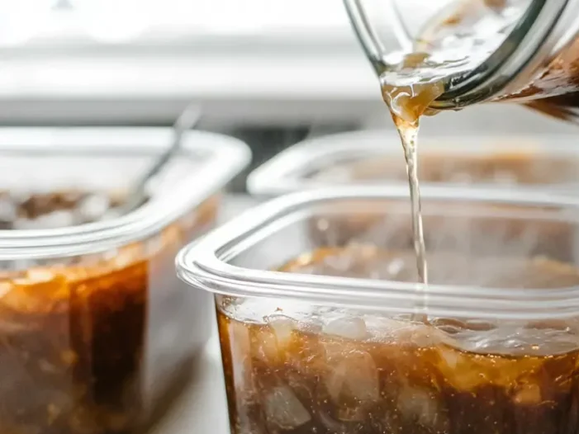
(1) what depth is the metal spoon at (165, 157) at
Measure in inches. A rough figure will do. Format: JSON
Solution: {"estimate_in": 18}
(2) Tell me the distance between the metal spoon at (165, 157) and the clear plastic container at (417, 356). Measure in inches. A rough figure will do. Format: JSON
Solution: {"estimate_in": 6}
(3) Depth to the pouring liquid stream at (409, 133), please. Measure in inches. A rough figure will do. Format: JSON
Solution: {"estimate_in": 15}
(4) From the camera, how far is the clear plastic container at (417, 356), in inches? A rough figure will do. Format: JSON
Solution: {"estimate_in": 14}
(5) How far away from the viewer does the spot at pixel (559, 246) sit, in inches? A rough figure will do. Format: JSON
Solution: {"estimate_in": 17}
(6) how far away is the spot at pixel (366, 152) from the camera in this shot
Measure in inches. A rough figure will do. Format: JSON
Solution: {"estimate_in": 23}
